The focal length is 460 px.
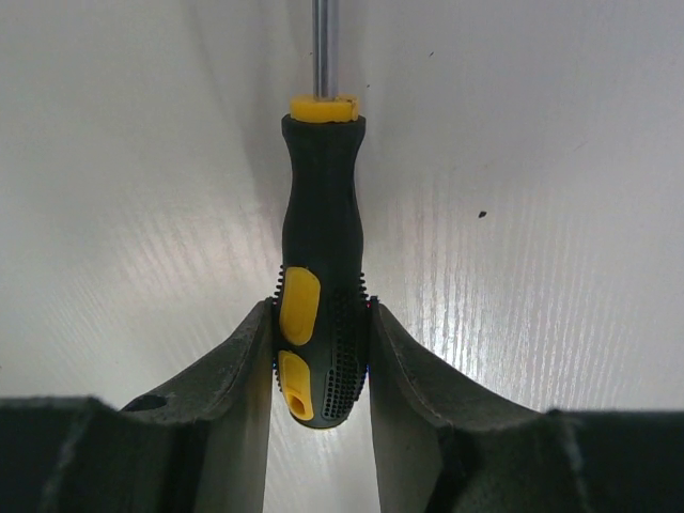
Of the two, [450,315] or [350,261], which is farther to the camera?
[450,315]

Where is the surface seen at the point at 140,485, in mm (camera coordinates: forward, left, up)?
(49, 22, -25)

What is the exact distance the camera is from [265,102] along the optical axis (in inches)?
5.07

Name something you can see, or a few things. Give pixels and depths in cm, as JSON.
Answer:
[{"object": "screwdriver", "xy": [322, 214], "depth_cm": 12.0}]

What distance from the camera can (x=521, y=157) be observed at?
0.14m

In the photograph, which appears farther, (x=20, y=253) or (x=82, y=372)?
(x=82, y=372)

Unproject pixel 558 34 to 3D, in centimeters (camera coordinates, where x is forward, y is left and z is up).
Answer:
(11.8, -5.5, 5.7)

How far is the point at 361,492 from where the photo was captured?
0.26 metres

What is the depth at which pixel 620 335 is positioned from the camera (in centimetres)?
18.2

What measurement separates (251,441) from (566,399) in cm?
16.2

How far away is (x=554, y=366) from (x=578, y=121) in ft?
0.35

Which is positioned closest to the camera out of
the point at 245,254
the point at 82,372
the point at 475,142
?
the point at 475,142

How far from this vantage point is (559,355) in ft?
0.62

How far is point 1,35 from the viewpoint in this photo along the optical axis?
119 millimetres

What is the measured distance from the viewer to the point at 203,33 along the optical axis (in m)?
0.12

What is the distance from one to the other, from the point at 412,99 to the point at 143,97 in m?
0.08

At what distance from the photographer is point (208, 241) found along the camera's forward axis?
0.16 m

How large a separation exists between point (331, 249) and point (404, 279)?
51mm
